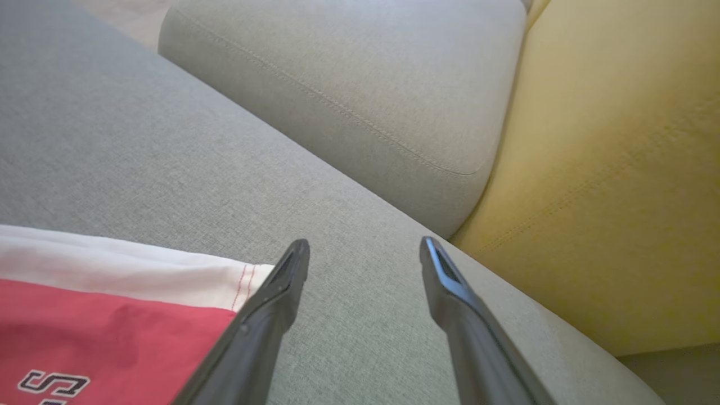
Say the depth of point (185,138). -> Roughly 240 millimetres.
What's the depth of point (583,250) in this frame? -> Roughly 299 millimetres.
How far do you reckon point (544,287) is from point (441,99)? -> Roughly 285 millimetres.
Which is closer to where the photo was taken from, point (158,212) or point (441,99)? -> Point (158,212).
